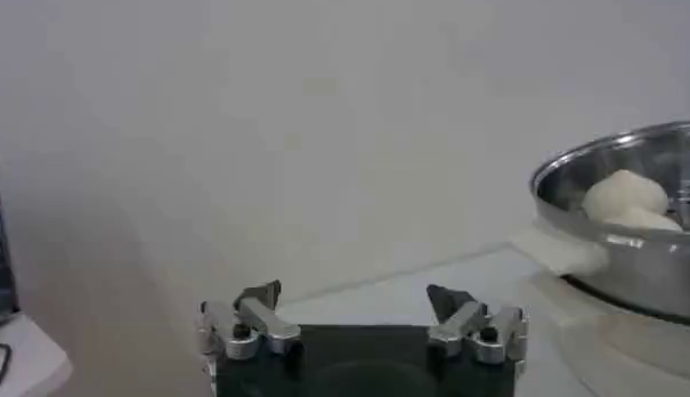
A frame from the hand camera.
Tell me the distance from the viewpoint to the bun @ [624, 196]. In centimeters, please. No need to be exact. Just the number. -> 41
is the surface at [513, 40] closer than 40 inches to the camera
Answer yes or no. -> Yes
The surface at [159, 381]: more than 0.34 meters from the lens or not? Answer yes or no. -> Yes
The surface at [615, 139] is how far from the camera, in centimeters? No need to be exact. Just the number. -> 46
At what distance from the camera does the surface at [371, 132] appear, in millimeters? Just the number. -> 667
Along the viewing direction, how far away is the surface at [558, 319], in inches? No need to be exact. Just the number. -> 13
